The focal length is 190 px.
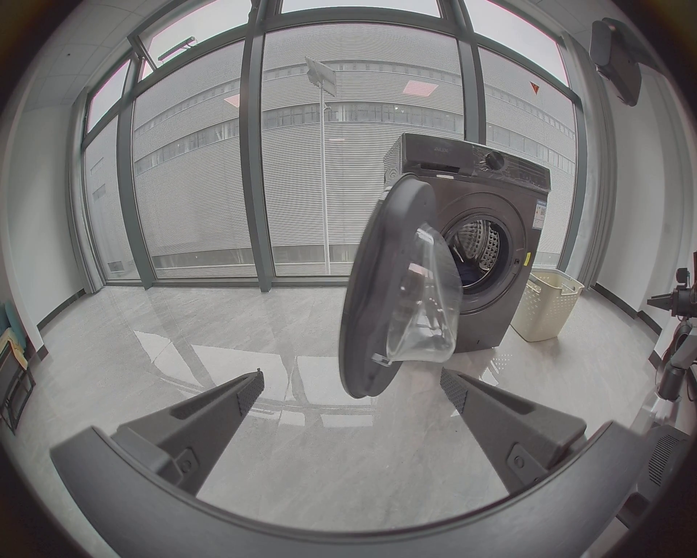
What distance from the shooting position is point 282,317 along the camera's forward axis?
105.5cm

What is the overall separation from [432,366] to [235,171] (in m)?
1.649

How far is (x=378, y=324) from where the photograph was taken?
0.689 ft

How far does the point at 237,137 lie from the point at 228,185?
0.345 meters

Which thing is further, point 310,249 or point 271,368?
point 310,249

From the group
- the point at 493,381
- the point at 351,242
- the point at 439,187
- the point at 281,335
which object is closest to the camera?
the point at 439,187

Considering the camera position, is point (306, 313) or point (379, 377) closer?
point (379, 377)

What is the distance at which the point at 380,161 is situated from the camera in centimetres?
109.1

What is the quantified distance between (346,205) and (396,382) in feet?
3.536

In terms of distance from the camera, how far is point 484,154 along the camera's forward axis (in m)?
0.417

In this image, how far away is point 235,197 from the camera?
1170 mm

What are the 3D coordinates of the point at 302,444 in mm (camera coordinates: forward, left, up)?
(452, 141, -512)

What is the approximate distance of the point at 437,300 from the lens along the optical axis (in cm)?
26.2

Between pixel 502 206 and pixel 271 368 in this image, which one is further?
pixel 271 368

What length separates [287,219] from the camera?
1266 millimetres

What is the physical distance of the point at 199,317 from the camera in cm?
102.0

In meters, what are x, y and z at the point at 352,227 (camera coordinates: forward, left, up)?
(1.293, -0.031, 0.355)

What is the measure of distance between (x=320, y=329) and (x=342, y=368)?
77.4 centimetres

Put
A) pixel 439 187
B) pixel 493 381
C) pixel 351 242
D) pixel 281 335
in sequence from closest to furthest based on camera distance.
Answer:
pixel 439 187, pixel 493 381, pixel 281 335, pixel 351 242

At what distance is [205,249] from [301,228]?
0.886 meters

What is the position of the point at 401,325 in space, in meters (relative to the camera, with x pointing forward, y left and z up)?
(0.251, -0.074, -0.065)

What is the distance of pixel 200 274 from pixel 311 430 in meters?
1.646

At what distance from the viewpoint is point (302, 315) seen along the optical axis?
3.516ft
